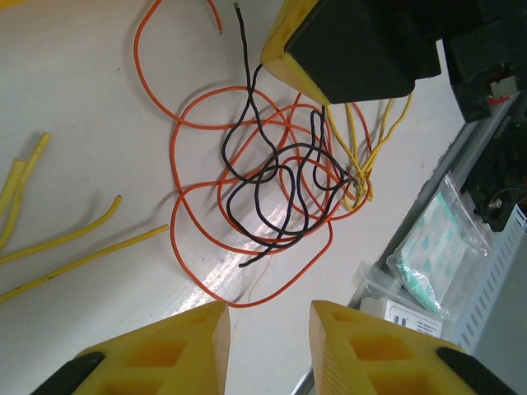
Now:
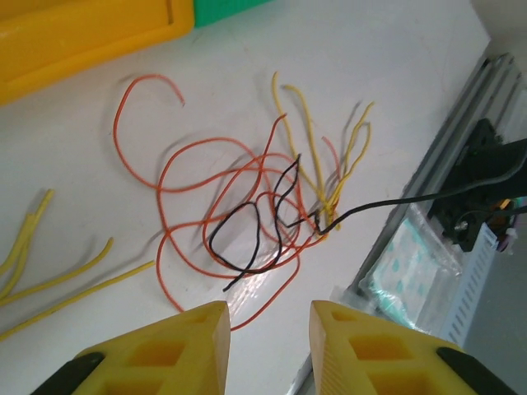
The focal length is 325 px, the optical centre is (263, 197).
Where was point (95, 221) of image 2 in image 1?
[99, 175]
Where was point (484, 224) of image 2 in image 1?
[516, 203]
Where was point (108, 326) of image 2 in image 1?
[114, 296]
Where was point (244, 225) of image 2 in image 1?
[266, 192]
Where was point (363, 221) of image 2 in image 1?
[395, 193]
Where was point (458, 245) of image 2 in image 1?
[488, 224]
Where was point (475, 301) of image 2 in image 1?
[499, 284]
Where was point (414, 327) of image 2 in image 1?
[439, 307]
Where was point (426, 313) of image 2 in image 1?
[451, 293]
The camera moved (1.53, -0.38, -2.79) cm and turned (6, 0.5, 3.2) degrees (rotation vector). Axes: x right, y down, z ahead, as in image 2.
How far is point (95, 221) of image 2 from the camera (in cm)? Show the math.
Match in image 1: (99, 175)
Lens distortion: small
With the camera's turn undone = (99, 175) rotated by (-6, -0.5, -3.2) degrees = (95, 218)
Parallax in y = 218 - 221 = -3 px, too small to triangulate
Depth by eye: about 17.4 cm
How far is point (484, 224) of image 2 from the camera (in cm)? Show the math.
Match in image 1: (516, 203)
Lens distortion: small
With the camera's turn undone = (516, 203) rotated by (-6, -0.5, -3.2) degrees = (514, 223)
Parallax in x = 514 - 484 = 30 px
Pixels from centre = 514 - 263 = 251 px
Depth = (focal length * move right - pixels from centre * move ahead) / parallax = (325 * 1.53 - 251 * (-2.79)) / 30 = (497.25 - (-700.29)) / 30 = 1197.54 / 30 = 39.9 cm
